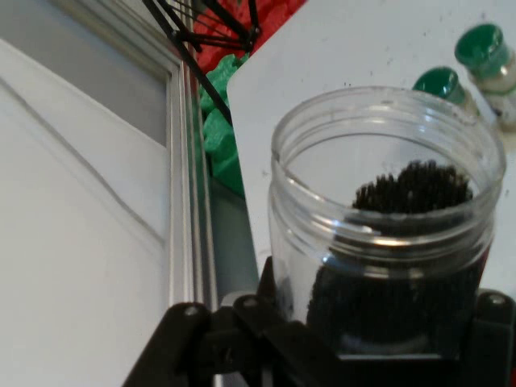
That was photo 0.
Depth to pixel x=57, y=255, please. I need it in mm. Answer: 638 mm
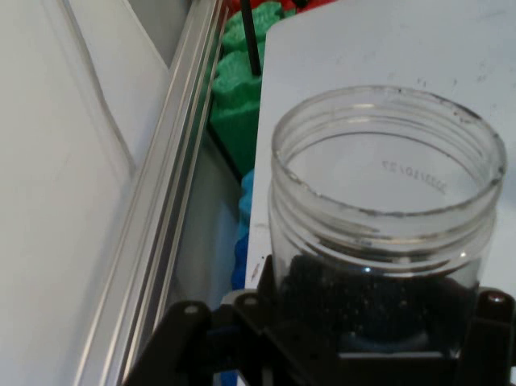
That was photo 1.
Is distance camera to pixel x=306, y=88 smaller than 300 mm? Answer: no
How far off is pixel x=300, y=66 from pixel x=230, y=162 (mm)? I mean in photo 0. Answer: 257 mm
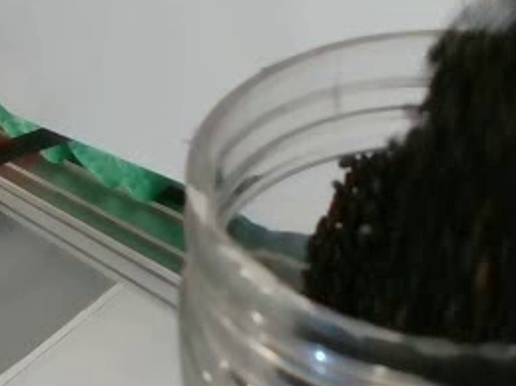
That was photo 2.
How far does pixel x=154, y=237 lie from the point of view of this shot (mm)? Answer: 909 mm
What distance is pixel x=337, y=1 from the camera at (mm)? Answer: 460 mm
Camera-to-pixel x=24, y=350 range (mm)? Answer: 974 mm
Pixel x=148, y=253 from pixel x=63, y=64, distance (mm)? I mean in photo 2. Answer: 211 mm
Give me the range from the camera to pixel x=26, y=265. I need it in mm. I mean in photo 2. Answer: 1080 mm
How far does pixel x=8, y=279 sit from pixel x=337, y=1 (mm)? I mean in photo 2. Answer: 680 mm
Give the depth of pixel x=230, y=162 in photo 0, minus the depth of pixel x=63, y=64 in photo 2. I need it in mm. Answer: 199 mm
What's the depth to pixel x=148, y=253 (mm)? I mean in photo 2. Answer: 897 mm
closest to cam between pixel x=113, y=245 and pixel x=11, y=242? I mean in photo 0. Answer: pixel x=11, y=242
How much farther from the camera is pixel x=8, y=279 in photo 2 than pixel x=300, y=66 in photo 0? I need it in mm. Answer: 330 mm
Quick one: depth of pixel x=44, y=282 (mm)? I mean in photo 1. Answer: 493 mm
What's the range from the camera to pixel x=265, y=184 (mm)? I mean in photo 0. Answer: 660 mm
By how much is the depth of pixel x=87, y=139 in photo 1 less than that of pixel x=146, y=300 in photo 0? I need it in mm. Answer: 101 mm
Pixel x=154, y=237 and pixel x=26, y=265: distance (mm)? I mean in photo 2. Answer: 218 mm
